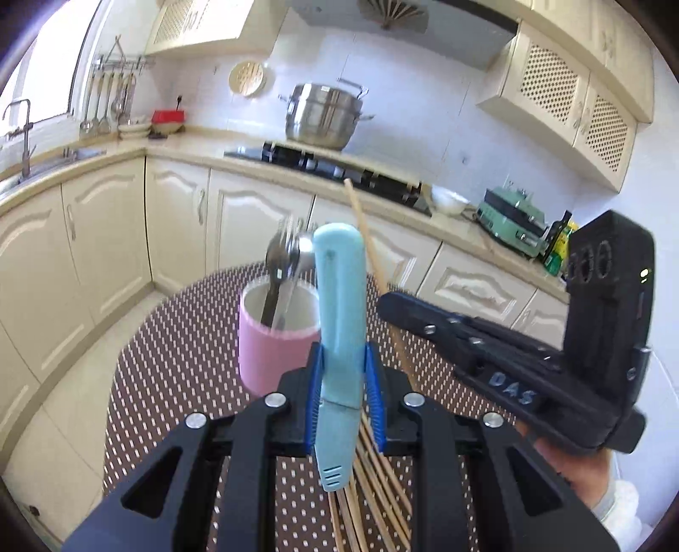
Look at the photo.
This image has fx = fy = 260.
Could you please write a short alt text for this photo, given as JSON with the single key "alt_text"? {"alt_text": "A black gripper holds a light blue object above a patterned round table in a kitchen with cream cabinets."}
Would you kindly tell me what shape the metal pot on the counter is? The metal pot is cylindrical, with a round lid and side handles.
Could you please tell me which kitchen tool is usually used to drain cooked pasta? A colander
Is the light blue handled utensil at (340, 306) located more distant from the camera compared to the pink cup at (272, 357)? No.
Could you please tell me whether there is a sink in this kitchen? Yes, there is.
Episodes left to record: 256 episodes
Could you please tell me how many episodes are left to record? 256 episodes
